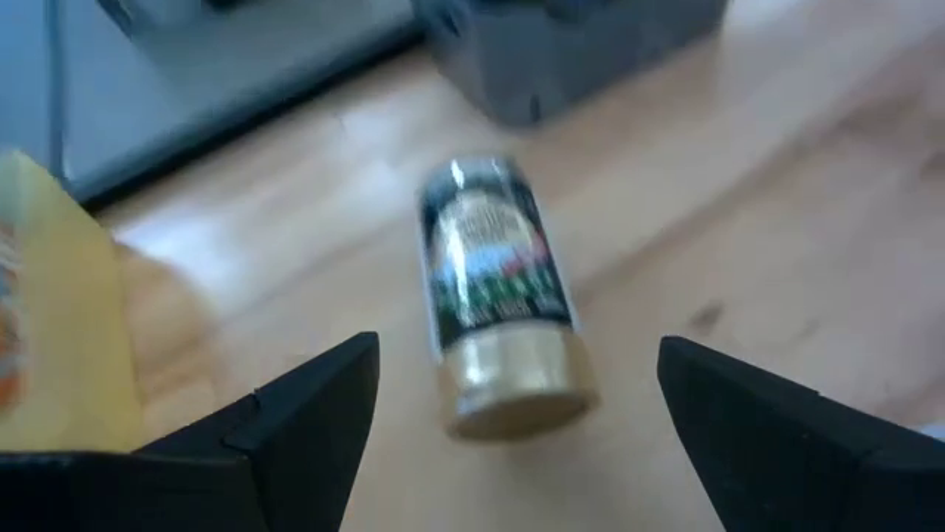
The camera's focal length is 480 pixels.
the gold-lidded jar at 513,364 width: 5.2 cm
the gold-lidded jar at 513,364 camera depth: 15.9 cm
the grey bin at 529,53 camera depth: 24.6 cm
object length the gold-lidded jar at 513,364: 12.0 cm
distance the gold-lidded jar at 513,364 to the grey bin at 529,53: 16.8 cm
